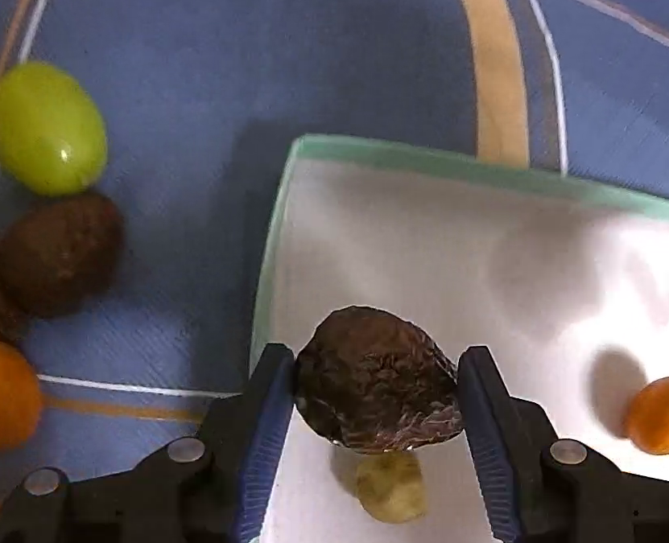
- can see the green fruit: true
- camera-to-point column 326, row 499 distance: 6.0in
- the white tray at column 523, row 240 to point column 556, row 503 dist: 5.5in
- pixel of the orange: column 662, row 415
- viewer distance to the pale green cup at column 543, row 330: pale green cup not found
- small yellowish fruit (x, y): column 390, row 489
